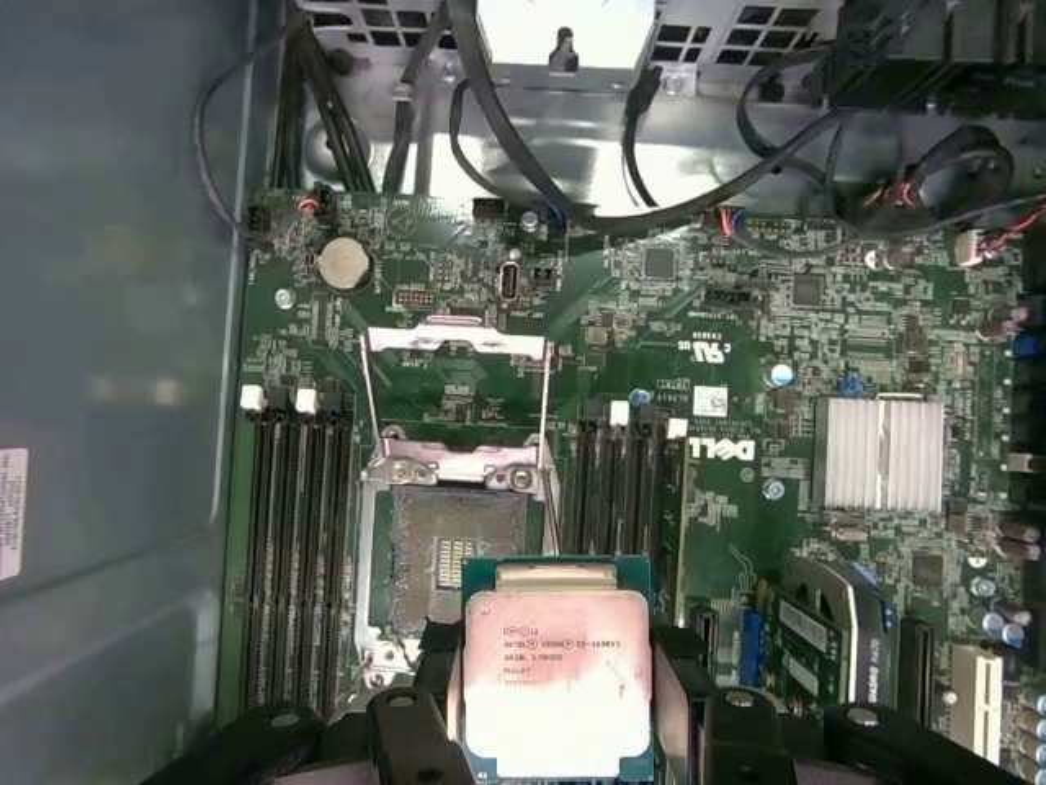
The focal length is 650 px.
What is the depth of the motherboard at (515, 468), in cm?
25.5
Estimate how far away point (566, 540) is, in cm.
25.1
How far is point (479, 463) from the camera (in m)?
0.25
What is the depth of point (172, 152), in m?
0.21
